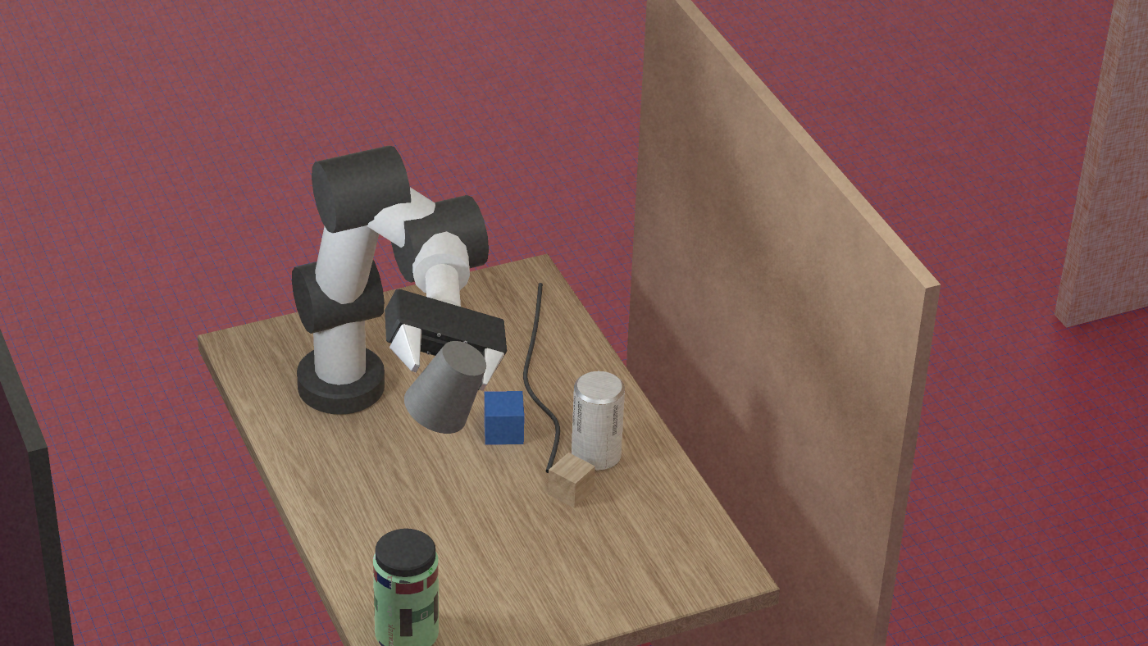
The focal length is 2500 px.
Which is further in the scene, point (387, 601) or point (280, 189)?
point (280, 189)

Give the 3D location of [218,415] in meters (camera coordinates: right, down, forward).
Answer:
(-0.636, 0.165, 4.477)

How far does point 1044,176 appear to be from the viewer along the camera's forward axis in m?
5.142

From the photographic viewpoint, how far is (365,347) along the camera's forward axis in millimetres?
3364

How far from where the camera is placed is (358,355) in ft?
10.957

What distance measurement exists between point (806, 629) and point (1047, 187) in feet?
6.286

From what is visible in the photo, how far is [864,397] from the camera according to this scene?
310.9 cm

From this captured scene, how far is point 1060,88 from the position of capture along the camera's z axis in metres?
5.404

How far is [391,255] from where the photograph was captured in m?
4.864

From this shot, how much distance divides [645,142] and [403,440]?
0.595 m

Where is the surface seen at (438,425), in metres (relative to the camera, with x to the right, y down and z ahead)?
(-0.157, 0.118, 2.903)

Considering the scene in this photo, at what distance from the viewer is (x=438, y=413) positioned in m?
2.895

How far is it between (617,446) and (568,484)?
0.323ft

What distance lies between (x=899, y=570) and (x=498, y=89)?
1.608m

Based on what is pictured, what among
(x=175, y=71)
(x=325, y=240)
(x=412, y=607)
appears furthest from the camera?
(x=175, y=71)

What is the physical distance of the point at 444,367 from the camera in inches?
113.07

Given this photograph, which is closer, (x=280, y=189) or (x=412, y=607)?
(x=412, y=607)
